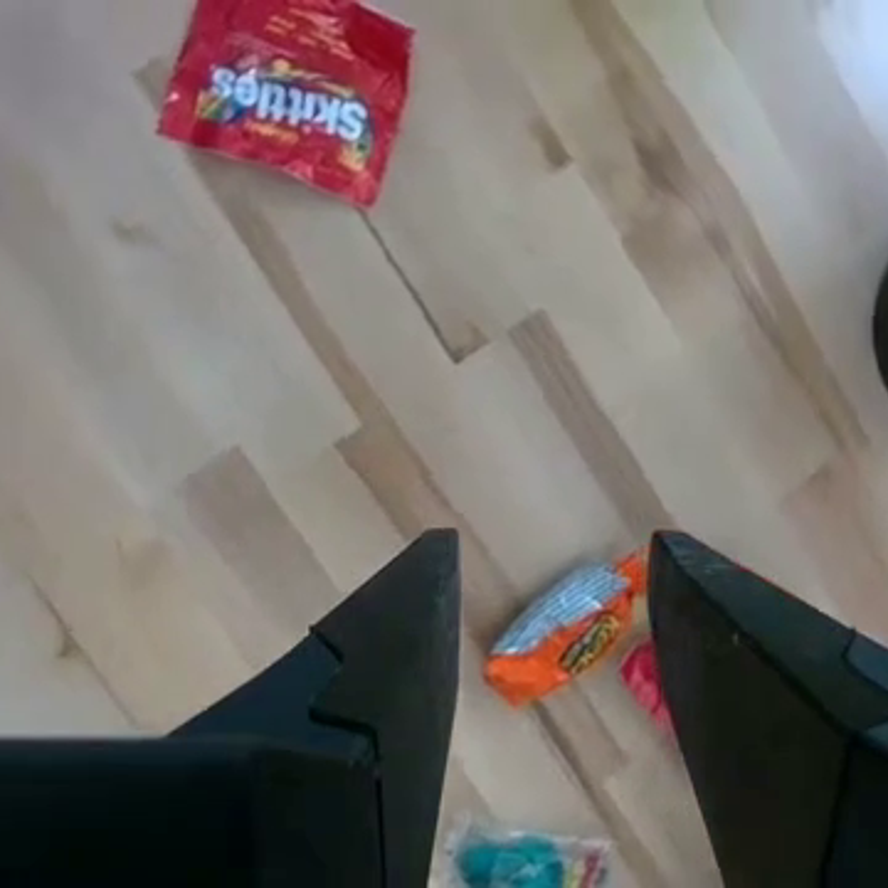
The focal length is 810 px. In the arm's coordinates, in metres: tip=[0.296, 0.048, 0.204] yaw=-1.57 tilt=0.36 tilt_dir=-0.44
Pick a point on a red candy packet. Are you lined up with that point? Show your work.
Red candy packet: pixel (292, 70)
Where the gripper would land: (442, 467)
Error right in the image ≈ -0.057 m
Error up in the image ≈ 0.149 m
Image right, in the arm's axes = (cos(yaw), sin(yaw)) = (cos(-1.57), sin(-1.57)) = (0.001, -1.000)
Image up, in the arm's axes = (-sin(yaw), cos(yaw)) = (1.000, 0.001)
Move = error right * image right + error up * image up = -0.057 * (0.001, -1.000) + 0.149 * (1.000, 0.001) = (0.149, 0.057) m
Goal = tip + move = (0.296, 0.048) + (0.149, 0.057) = (0.445, 0.105) m
Length of the move = sqrt(0.149^2 + 0.057^2) = 0.160 m
Lined up (within 0.02 m)? 0.160 >= 0.02, so no
